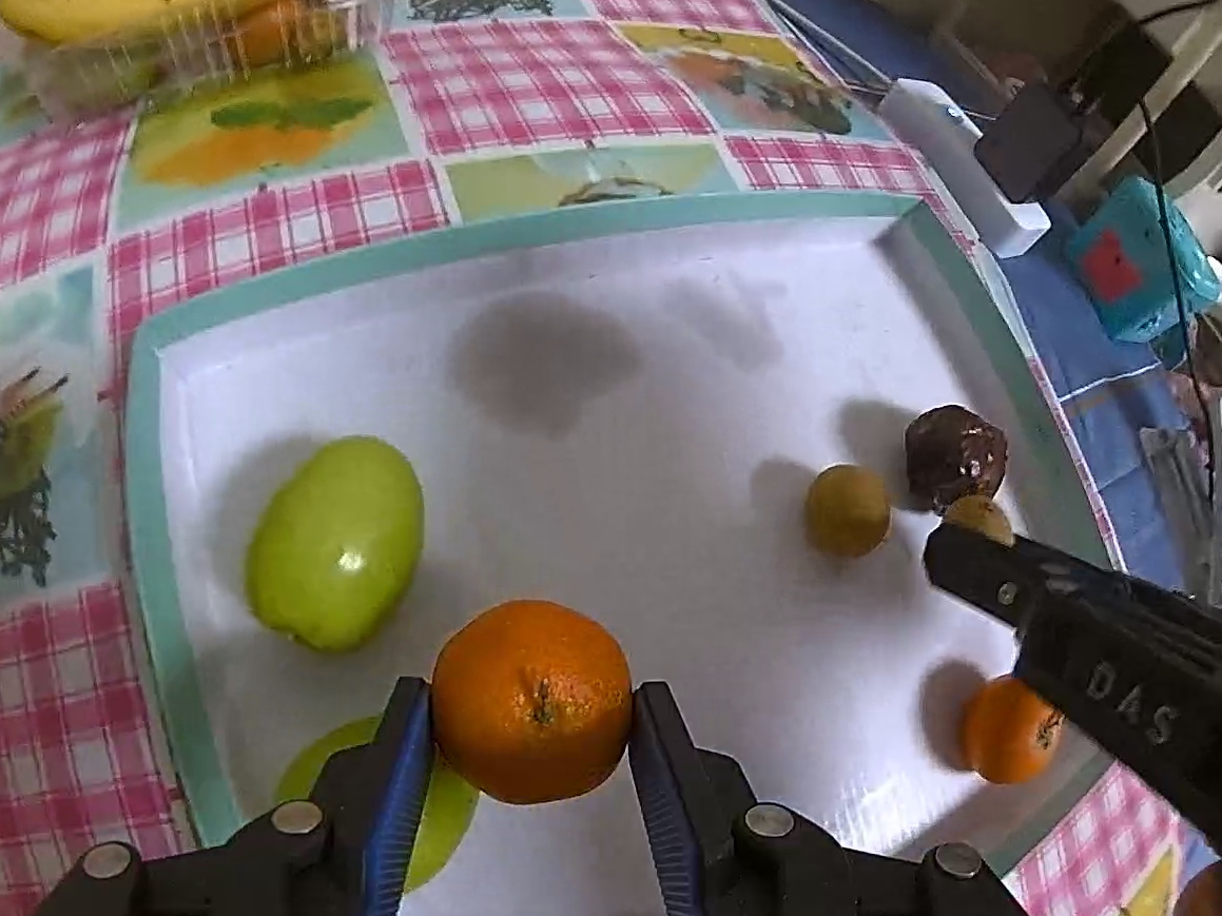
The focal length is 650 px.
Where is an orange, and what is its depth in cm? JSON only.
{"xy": [534, 699], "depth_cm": 10.0}
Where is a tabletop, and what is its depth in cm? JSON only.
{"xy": [17, 236], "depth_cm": 18.1}
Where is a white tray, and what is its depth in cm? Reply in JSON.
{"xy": [152, 439], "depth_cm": 15.0}
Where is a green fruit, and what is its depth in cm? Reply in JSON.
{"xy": [335, 554], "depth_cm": 13.0}
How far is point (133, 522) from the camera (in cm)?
13.4
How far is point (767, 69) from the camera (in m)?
0.272
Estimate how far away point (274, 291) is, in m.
0.163
